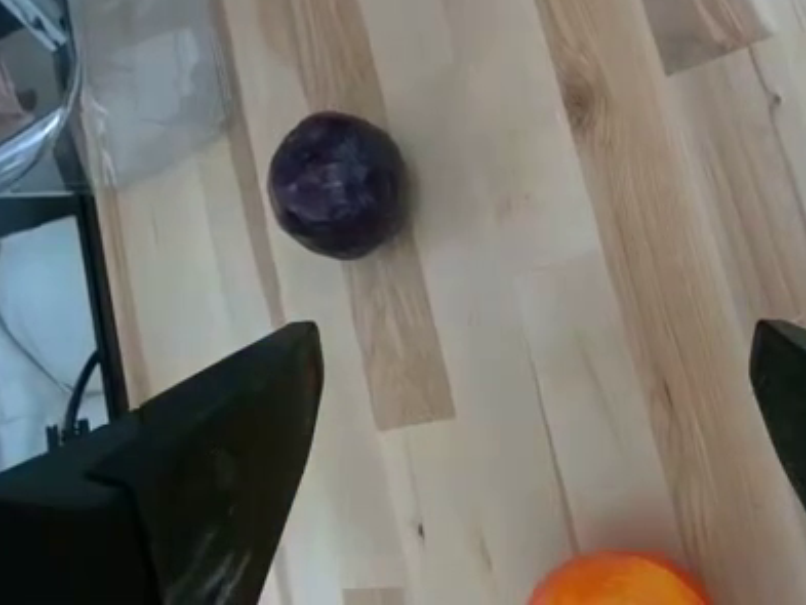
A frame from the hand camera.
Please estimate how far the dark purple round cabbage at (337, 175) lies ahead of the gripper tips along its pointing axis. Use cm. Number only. 17.5
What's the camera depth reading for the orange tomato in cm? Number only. 23.1
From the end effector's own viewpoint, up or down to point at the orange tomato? down
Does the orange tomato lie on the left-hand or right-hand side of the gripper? right
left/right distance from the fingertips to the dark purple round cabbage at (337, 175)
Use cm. left by 6.9
